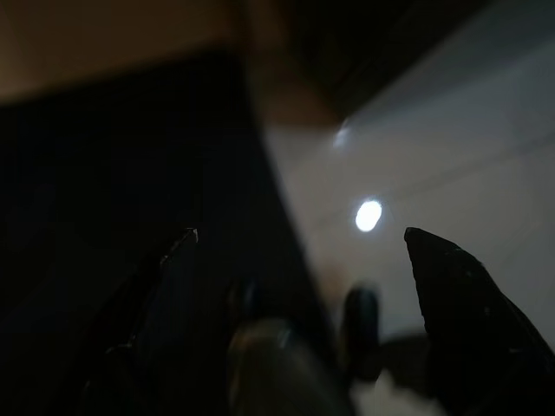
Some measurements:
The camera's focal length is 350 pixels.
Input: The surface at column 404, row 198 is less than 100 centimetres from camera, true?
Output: Yes
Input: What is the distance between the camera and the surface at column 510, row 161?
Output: Estimated at 84.4 centimetres.
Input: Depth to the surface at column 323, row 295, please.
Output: I'd say 69.9 centimetres.
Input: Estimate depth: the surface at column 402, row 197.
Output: It's roughly 76.1 centimetres from the lens.
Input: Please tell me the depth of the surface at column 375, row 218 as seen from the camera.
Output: The depth is 73.6 centimetres.
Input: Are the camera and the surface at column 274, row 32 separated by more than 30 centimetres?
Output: Yes
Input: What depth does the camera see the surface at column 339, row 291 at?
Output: It's about 70.7 centimetres away.
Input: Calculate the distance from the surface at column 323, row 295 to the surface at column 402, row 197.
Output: They're about 27.4 centimetres apart.
